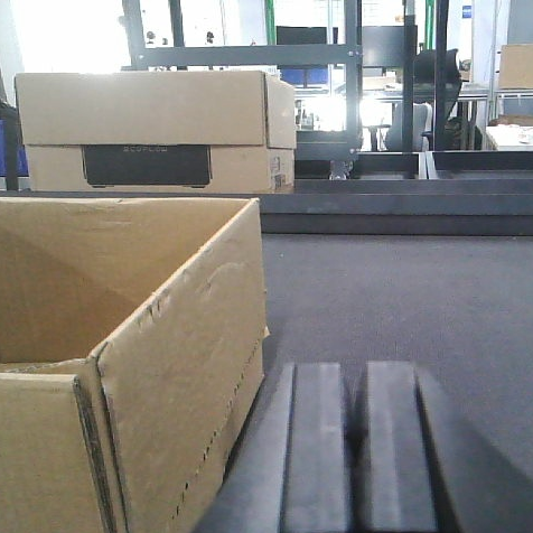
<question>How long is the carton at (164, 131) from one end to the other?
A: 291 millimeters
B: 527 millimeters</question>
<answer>B</answer>
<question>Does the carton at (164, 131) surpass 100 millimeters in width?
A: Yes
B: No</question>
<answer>A</answer>
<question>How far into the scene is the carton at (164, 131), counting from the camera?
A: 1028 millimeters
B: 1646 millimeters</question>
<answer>A</answer>
